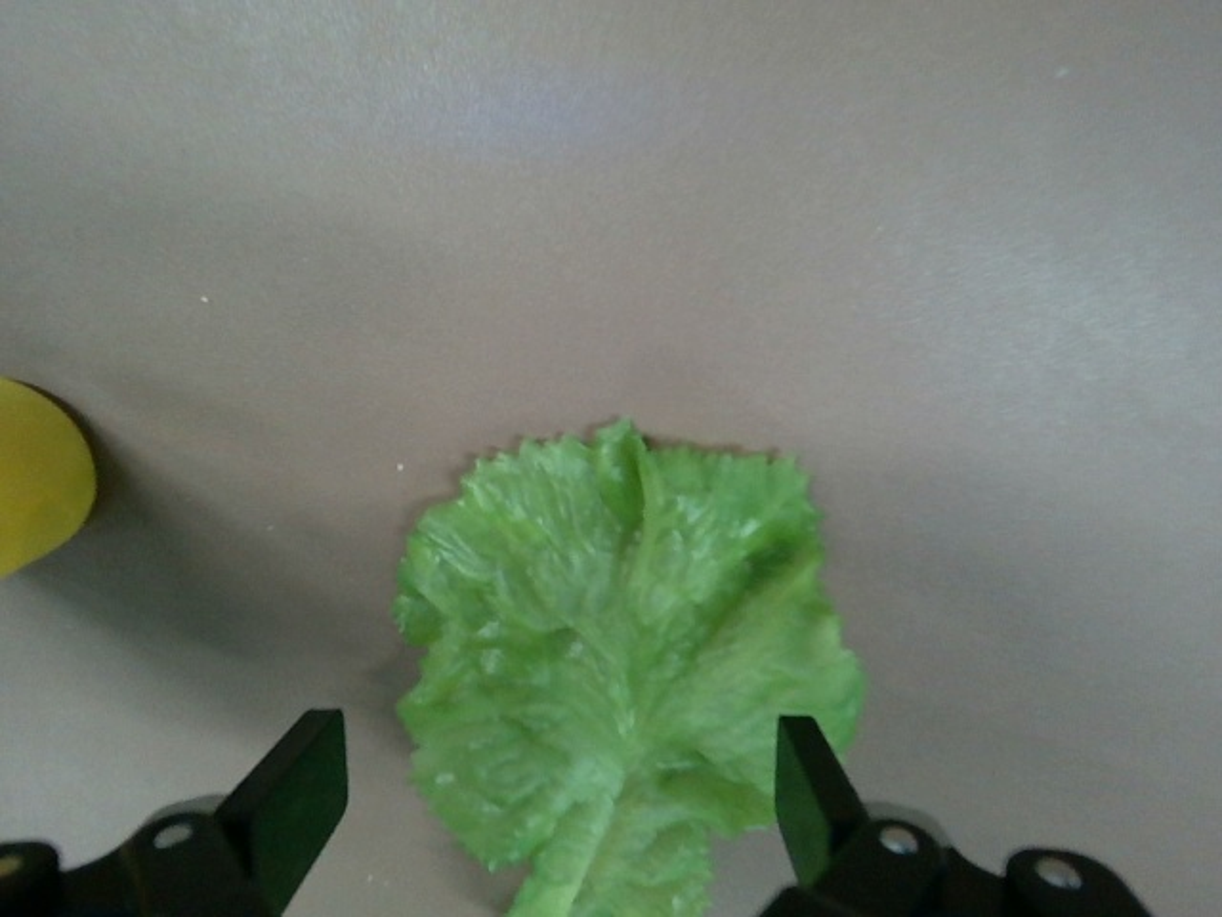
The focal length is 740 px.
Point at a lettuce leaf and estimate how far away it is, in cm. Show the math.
Position in the image: (621, 650)
Opposite edges: (419, 678), (856, 660)
Span in pixels = sqrt((856 - 419)^2 + (678 - 660)^2) = 437 px
Actual span: about 11.3 cm
Distance from the camera = focal length * actual span / span in pixels = 740 * 11.3 / 437 = 19.1 cm
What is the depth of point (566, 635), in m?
0.19
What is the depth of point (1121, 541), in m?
0.19
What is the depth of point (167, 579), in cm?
19.4
